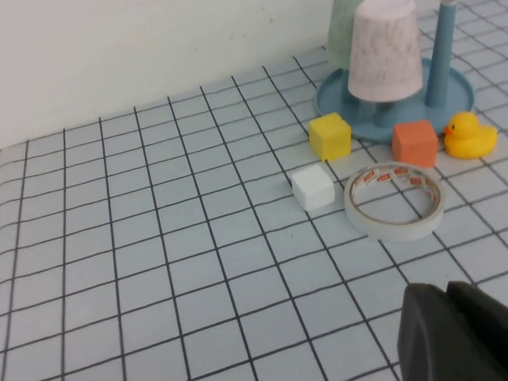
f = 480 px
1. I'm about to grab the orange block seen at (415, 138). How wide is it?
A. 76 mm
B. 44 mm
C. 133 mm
B.
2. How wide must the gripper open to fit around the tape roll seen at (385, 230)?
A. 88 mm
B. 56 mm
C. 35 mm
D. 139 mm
A.
